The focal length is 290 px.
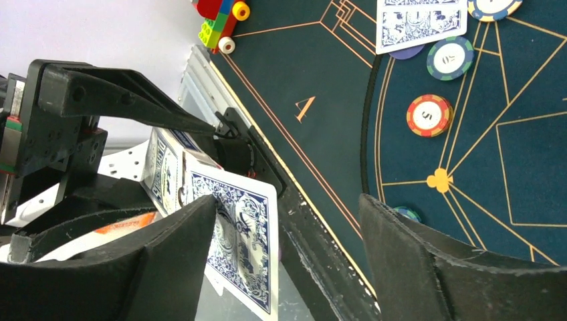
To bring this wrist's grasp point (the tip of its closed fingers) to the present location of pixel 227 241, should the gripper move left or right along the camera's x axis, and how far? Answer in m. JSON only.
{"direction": "left", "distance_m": 0.028}

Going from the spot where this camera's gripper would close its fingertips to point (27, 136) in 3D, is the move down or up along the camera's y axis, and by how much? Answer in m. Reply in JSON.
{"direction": "up", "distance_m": 0.040}

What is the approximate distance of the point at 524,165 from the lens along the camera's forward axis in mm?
242

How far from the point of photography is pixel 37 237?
15.9 cm

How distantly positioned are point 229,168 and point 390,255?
38.0 cm

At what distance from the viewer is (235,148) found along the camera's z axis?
0.466 metres

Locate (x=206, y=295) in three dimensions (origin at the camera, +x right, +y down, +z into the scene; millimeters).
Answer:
(-186, 297, 654)

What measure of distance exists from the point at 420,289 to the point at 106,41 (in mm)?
631

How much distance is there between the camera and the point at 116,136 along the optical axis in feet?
2.183

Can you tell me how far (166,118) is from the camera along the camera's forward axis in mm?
202

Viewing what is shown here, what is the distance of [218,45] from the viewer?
1.692 ft

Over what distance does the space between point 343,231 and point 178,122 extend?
26.0 cm

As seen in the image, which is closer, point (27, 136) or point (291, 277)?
point (27, 136)

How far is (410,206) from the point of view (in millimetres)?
313

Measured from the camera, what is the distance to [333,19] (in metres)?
0.373

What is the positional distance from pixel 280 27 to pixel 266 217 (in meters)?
0.397

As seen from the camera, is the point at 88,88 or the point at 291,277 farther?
the point at 291,277

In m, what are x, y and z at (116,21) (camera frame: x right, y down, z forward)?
(-0.304, -0.252, 0.507)

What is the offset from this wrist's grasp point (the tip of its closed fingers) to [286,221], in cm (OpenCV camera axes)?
(-0.2, 6.4, 30.9)

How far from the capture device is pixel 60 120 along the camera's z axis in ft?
0.531

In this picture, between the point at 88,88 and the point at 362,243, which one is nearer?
the point at 88,88

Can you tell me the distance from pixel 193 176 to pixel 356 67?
0.263 m

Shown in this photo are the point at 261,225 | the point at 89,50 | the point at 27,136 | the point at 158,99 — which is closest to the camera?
the point at 261,225

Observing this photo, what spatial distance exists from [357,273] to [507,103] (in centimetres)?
25.1

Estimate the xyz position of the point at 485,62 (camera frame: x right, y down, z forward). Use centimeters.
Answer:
(17.6, -9.1, 25.7)

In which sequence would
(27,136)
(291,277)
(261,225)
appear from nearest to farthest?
(261,225) → (27,136) → (291,277)

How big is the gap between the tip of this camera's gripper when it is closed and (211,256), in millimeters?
46
